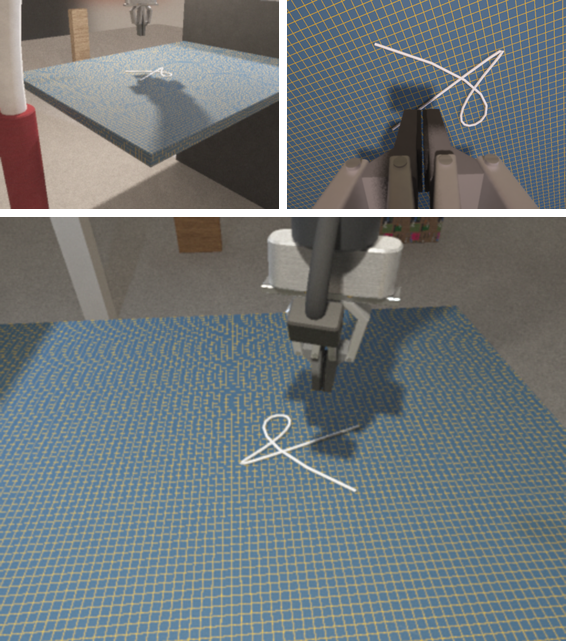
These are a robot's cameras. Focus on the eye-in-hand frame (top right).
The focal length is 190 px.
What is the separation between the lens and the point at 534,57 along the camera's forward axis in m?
0.211

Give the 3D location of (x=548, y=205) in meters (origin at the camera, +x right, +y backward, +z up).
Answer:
(0.214, -0.339, -0.177)

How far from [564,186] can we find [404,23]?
0.349 m

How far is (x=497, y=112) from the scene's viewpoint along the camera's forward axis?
0.244m

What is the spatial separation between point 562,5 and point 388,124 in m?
0.226

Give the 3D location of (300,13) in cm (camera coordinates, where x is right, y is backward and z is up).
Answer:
(-12.0, -18.4, 8.7)

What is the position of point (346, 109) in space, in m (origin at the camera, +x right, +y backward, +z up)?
(-0.098, -0.236, -0.006)

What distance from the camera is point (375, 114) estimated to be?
0.789 ft

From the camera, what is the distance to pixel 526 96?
23.4cm

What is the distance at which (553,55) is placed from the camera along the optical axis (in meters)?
0.211

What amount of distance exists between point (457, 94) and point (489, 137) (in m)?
0.081

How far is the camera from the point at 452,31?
0.196 metres

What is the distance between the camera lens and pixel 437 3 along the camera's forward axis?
184 mm

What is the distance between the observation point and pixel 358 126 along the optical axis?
0.248 m

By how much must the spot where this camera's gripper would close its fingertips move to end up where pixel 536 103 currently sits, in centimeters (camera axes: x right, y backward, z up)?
(13.9, -13.5, 1.4)

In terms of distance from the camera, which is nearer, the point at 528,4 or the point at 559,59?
the point at 528,4

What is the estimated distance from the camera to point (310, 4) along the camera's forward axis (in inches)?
7.13

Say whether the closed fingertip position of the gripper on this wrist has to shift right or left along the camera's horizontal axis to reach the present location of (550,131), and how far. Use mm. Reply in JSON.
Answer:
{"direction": "right", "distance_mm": 169}

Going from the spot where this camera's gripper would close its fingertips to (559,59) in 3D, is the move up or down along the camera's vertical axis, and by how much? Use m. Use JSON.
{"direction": "up", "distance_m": 0.063}

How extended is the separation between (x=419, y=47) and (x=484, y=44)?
0.224ft

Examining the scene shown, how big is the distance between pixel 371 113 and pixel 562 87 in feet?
0.762

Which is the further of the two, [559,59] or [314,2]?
[559,59]

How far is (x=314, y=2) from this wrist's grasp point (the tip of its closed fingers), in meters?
0.167

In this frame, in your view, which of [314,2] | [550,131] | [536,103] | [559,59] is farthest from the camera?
[550,131]

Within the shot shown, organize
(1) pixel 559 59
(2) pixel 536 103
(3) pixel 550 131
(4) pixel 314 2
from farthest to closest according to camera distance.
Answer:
1. (3) pixel 550 131
2. (2) pixel 536 103
3. (1) pixel 559 59
4. (4) pixel 314 2

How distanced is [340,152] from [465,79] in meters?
0.194
